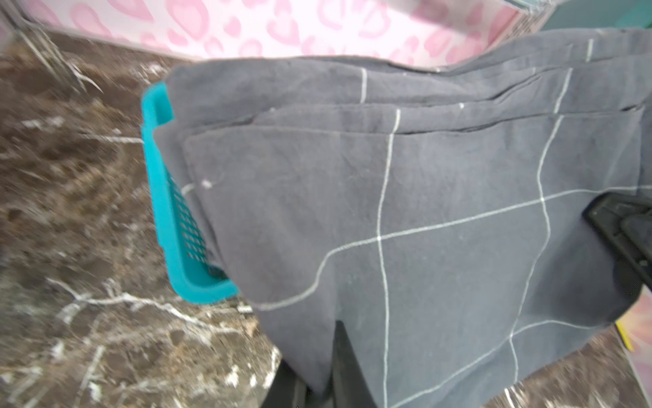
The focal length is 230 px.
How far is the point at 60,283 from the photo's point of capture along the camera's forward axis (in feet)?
0.876

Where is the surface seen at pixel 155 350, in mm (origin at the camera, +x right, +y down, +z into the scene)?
(-190, 158, 262)

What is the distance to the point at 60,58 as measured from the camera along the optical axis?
39.2 centimetres

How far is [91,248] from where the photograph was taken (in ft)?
0.946

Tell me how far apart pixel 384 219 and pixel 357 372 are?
64 mm

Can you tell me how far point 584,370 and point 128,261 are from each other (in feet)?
2.317

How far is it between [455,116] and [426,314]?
0.331ft

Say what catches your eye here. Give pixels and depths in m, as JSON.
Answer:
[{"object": "basket", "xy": [169, 211], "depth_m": 0.226}, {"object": "pillowcase", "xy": [424, 229], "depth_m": 0.121}]

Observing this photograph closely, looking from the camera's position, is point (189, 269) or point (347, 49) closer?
point (189, 269)

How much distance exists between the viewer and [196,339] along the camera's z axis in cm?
27.5

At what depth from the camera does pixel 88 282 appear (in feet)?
0.897

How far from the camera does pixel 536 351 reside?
0.163 meters

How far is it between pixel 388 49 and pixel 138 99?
0.483 metres

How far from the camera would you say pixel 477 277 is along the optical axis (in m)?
0.135

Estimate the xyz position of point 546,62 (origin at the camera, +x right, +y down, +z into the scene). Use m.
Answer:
(0.139, -0.081, 0.140)

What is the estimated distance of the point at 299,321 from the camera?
78 mm

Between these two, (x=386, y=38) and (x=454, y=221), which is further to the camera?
(x=386, y=38)

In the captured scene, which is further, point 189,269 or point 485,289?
point 189,269
